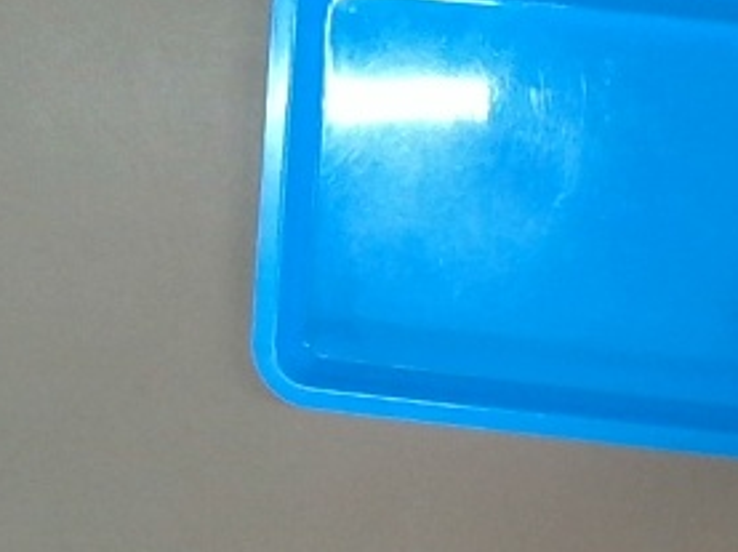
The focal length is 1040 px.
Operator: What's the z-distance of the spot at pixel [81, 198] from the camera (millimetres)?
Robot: 650 millimetres.
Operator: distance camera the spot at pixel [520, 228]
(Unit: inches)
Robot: 23.5 inches.
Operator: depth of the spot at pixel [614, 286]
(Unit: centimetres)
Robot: 58.9 centimetres.
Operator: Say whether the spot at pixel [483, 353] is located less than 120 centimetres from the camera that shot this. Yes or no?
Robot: Yes.
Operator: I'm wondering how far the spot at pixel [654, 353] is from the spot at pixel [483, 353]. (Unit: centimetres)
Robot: 10.1 centimetres.
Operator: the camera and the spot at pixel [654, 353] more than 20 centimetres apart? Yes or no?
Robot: Yes.
